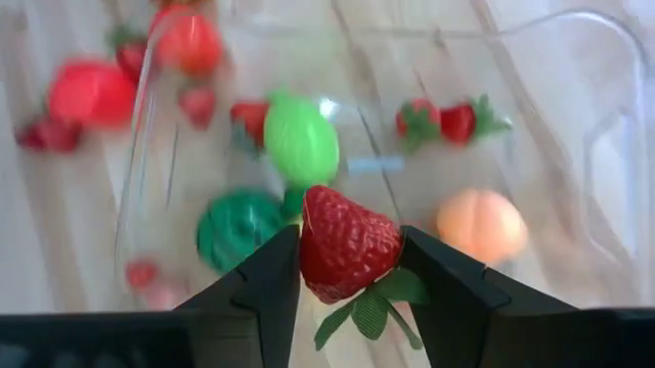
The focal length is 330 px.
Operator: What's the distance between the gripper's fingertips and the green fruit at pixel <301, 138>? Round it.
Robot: My estimate: 0.13 m.
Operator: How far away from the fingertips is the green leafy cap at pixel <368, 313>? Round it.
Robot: 0.02 m from the fingertips.
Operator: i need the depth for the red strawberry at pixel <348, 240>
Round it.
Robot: I'd say 0.09 m.
